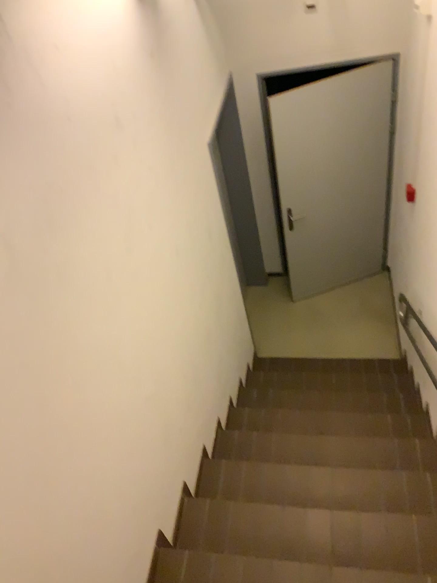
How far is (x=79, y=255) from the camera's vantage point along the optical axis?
135 cm

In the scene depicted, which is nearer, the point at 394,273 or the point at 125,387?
the point at 125,387

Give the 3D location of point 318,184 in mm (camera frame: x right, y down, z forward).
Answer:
(797, -793, 3803)

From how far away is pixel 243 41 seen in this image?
3377 millimetres

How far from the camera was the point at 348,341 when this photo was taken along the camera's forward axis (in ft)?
13.8

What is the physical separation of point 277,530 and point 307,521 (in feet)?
0.47

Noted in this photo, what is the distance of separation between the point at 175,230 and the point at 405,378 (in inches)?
89.8

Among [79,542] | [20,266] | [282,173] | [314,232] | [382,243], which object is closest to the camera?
[20,266]

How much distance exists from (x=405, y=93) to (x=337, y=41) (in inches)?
23.4

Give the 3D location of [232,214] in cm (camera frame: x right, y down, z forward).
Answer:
(13, -62, 420)

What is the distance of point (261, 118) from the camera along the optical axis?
12.3 ft

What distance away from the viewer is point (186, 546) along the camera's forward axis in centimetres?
196

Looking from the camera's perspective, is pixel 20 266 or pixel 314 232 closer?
pixel 20 266

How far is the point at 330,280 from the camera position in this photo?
4.53 metres

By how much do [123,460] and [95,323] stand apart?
1.55 ft

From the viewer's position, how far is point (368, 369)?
378cm

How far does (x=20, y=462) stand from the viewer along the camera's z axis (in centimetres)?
107

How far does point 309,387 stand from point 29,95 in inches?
113

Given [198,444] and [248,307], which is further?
[248,307]

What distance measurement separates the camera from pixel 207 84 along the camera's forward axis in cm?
279

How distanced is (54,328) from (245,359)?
2335 millimetres

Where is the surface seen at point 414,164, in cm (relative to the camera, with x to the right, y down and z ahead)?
(130, -80, 319)

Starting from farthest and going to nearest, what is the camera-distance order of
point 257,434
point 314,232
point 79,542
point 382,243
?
point 382,243
point 314,232
point 257,434
point 79,542
